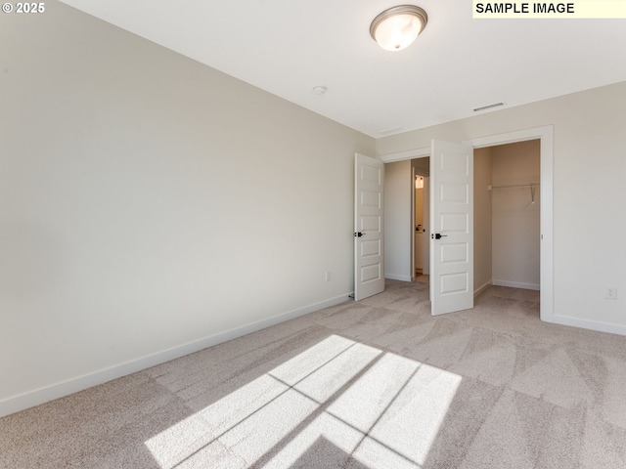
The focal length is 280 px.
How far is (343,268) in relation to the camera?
411 cm

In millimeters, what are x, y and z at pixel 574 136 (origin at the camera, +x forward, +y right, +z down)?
(3098, 2901, -1090)

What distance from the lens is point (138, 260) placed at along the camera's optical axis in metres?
2.18

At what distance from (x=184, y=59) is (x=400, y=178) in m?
4.38

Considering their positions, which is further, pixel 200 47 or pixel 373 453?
pixel 200 47

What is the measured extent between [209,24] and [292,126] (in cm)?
141

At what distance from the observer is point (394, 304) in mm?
3973

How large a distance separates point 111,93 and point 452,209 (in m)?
3.74

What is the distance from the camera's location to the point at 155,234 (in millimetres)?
2266

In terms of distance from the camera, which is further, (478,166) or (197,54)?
(478,166)

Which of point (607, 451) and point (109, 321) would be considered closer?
point (607, 451)

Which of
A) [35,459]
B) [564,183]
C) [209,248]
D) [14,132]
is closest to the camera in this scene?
[35,459]

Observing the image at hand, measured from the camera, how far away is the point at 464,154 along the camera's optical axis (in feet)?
12.3

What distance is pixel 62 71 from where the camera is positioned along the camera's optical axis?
1.85 meters

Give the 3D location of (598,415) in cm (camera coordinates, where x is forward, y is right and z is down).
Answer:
(164, 167, 106)

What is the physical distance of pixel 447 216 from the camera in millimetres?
3631

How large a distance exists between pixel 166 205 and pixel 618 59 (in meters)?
4.11

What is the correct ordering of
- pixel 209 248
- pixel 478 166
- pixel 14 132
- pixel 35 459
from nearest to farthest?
pixel 35 459 → pixel 14 132 → pixel 209 248 → pixel 478 166

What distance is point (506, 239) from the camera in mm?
5141

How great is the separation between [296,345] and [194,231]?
141cm

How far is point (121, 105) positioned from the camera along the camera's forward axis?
2.09 m

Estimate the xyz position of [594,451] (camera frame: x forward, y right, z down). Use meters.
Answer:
(1.38, 1.39, 1.07)

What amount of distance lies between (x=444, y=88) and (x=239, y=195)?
2470 mm
